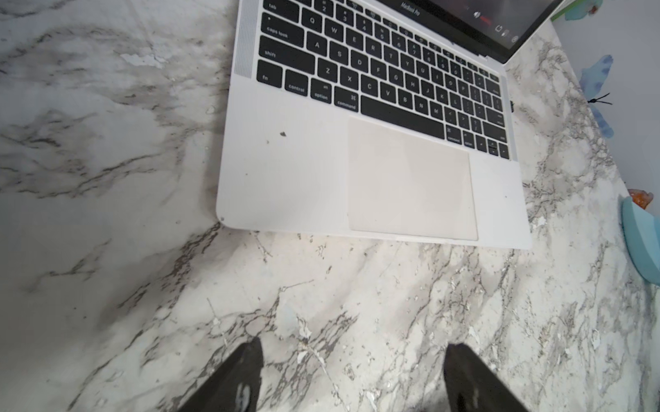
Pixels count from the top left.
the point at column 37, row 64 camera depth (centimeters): 15.1
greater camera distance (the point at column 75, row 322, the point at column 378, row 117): point at column 378, row 117
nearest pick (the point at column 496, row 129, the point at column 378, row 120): point at column 378, row 120
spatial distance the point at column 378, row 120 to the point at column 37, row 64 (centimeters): 20.3
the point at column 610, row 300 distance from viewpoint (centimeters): 35.0
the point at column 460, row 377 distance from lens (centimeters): 8.0
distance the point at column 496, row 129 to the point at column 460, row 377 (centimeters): 29.2
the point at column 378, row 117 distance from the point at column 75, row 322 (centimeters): 21.6
